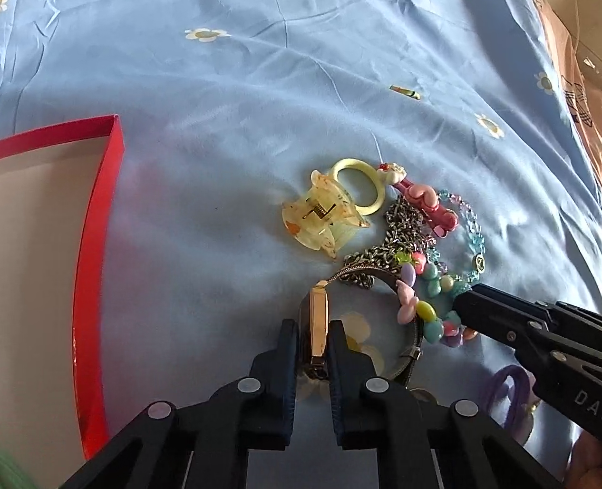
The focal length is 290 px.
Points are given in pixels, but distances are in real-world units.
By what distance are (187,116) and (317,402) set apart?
181mm

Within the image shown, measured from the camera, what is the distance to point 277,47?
0.234 m

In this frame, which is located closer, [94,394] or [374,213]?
[94,394]

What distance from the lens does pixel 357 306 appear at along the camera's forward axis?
140mm

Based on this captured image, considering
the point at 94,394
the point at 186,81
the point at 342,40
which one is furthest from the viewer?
the point at 342,40

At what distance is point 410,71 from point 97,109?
331mm

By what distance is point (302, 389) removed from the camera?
0.113m

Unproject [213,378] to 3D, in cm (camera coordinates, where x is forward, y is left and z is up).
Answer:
(10.7, 3.6, -5.4)

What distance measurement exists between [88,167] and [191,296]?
0.109 meters

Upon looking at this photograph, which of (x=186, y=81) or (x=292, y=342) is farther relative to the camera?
(x=186, y=81)

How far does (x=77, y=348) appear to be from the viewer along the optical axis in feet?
0.252

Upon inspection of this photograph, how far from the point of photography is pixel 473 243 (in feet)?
0.567

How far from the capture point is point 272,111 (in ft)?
0.601

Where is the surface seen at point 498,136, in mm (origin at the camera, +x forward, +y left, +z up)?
(275, -232, 131)

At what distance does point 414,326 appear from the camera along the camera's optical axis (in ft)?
0.446

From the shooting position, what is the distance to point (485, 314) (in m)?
0.122

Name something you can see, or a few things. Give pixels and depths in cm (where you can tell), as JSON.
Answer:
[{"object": "green hair tie", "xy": [1, 475]}, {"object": "pink clip", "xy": [429, 204], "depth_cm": 16.3}, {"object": "red box", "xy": [96, 247], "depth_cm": 11.1}, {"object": "wristwatch", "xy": [318, 318], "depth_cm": 11.3}, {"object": "silver chain", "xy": [401, 228]}, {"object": "yellow ring tie", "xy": [363, 185]}]

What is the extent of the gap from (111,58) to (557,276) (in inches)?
17.54
